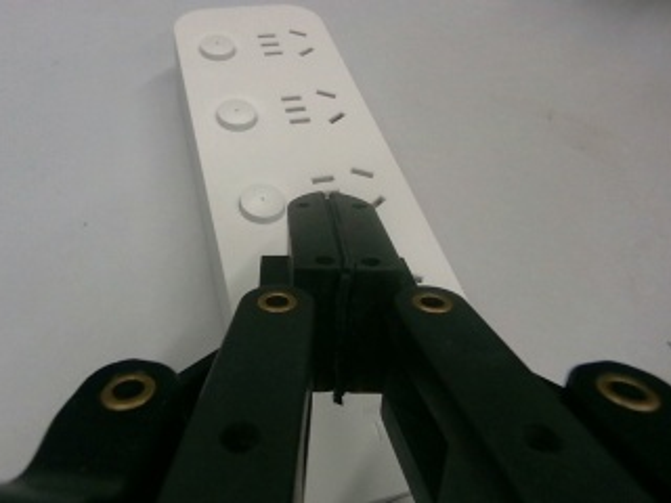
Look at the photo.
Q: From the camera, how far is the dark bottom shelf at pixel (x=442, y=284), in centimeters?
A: Not in frame
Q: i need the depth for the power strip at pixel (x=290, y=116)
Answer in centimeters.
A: 17.6
